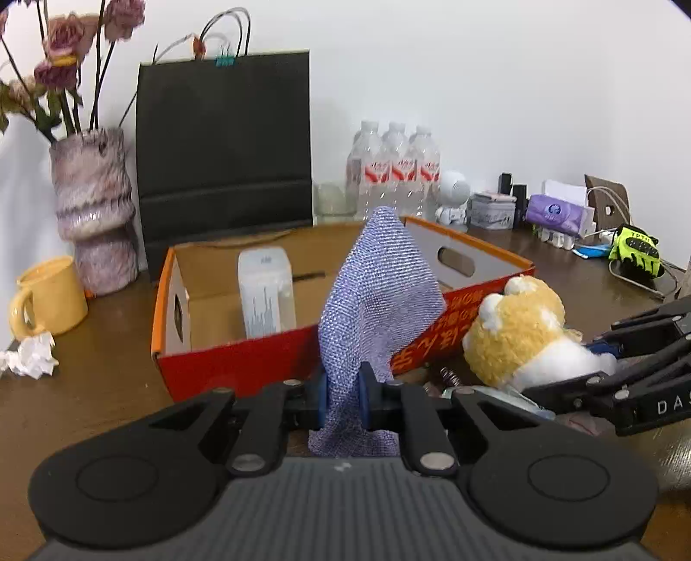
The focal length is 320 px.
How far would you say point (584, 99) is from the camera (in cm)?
82.4

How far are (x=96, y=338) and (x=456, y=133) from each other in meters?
0.794

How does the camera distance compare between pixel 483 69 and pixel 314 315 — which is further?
pixel 483 69

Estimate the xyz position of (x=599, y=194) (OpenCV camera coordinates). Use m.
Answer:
(0.866, -0.322, 0.810)

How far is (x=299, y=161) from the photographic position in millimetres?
444

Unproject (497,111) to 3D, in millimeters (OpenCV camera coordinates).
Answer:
(406, -471, 692)

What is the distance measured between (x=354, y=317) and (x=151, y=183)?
1.270ft

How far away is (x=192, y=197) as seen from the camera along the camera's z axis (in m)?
0.406

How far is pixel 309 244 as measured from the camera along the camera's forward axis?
0.418 m

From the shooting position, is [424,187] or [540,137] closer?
[424,187]

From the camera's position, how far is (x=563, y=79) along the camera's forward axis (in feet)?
2.444

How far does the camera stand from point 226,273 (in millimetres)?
382

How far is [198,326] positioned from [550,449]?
1.106 feet

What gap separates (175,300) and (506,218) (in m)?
0.749

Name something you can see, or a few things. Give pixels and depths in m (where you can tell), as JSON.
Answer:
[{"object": "white carton", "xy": [266, 294], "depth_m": 0.240}, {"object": "yellow mug", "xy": [48, 298]}, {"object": "plush toy", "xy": [514, 328], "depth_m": 0.169}, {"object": "black paper bag", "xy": [225, 164], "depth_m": 0.410}, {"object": "purple woven cloth", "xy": [380, 294], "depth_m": 0.160}, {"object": "vase", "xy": [95, 216], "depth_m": 0.340}]

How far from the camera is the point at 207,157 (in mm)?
396

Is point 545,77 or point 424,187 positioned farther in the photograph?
point 545,77

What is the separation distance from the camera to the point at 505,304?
179 millimetres
